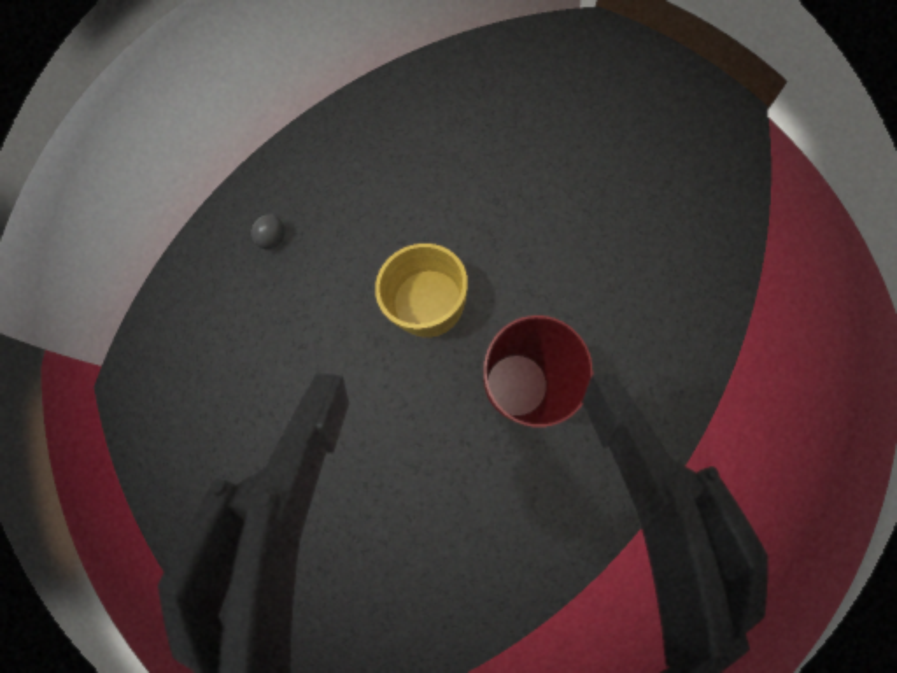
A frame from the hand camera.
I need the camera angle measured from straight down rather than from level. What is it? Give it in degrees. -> Approximately 15 degrees.
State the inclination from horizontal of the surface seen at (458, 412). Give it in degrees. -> Approximately 0 degrees.
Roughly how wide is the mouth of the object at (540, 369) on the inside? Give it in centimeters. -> Approximately 5.7 cm.
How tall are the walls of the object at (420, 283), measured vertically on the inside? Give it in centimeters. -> Approximately 3.6 cm.
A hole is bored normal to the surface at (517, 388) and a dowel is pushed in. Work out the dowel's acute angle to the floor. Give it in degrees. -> Approximately 90 degrees.
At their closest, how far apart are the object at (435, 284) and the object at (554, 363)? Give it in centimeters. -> Approximately 4.0 cm.
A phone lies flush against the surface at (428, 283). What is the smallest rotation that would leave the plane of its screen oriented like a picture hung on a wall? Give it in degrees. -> Approximately 90 degrees.
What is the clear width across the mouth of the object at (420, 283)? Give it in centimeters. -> Approximately 6.4 cm.
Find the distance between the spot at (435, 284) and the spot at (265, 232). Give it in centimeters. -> Approximately 19.4 cm.
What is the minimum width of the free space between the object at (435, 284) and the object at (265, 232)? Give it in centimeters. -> Approximately 15.0 cm.
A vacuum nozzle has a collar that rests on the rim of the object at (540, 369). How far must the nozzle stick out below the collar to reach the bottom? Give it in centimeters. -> Approximately 8.9 cm.
